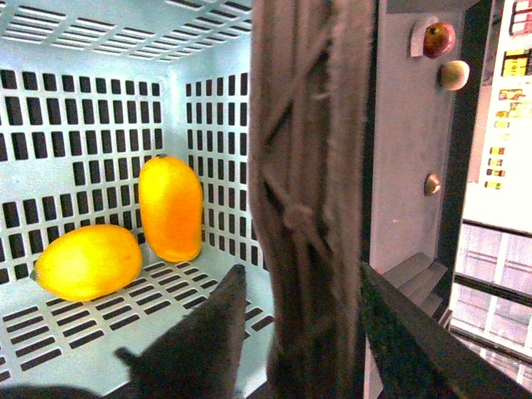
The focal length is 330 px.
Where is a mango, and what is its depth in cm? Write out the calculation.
Pixel: (170, 209)
Endpoints: (170, 156), (170, 262)
Apparent span = 262 - 156 = 106 px
Actual span ≈ 10.9 cm
Distance from the camera = focal length × actual span / apparent span = 330 × 10.9 / 106 = 33.9 cm
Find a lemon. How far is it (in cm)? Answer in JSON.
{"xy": [87, 262], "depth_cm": 27.4}
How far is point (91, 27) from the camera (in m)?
0.22
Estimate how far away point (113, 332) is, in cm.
26.5
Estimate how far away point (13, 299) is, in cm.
27.1
